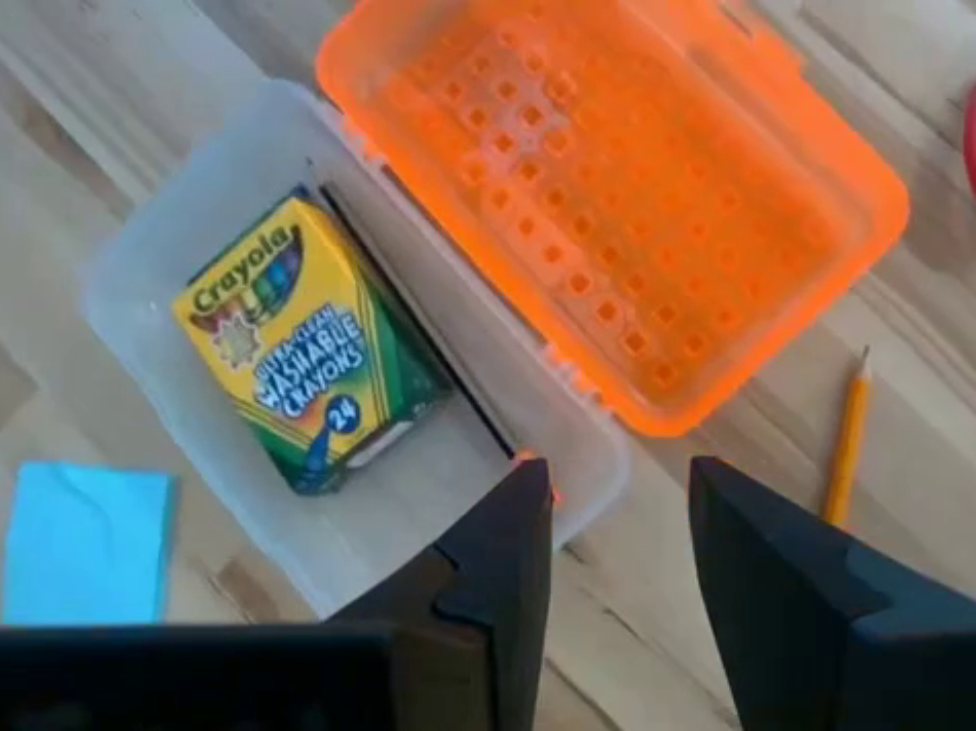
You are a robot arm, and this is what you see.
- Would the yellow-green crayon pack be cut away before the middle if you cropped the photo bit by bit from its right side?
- No
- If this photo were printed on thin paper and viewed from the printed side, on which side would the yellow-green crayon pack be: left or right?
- Left
